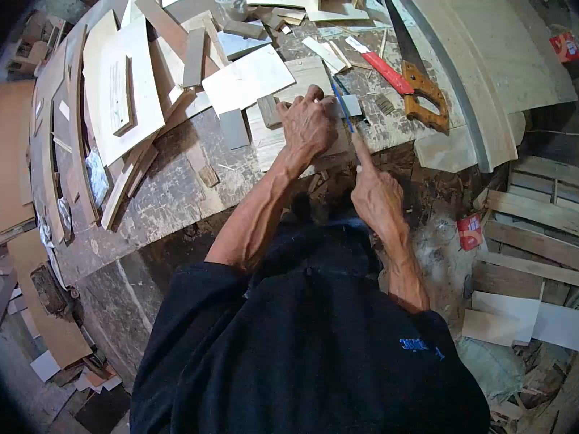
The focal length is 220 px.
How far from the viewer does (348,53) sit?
37.3cm

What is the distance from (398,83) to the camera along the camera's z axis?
1.166 feet

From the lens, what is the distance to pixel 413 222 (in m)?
1.310

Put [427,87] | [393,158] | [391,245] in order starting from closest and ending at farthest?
1. [391,245]
2. [427,87]
3. [393,158]

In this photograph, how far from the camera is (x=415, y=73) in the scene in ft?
1.154

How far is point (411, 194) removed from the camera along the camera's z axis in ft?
4.209

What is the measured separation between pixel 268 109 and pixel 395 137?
265mm

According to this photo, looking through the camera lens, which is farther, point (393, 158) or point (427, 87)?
point (393, 158)

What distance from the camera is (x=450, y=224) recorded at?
1.283 meters

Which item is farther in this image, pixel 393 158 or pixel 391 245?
pixel 393 158

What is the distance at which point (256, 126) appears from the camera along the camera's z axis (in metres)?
0.396

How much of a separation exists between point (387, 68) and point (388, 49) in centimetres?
7.7

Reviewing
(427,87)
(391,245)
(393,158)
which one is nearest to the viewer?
(391,245)

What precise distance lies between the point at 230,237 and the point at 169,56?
0.489 metres

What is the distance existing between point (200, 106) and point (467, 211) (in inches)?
67.67

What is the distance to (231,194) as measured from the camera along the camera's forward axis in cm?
44.4

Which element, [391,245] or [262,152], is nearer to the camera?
[391,245]

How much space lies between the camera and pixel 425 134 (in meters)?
0.396

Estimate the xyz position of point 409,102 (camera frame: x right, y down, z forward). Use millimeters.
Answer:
(245, -239, 367)

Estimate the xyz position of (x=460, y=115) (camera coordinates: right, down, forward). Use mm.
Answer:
(418, -251, 382)

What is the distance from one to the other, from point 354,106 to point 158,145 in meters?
0.431

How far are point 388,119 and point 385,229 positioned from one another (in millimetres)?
253

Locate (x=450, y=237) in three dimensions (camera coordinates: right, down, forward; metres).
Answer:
(1.157, 0.154, 1.297)
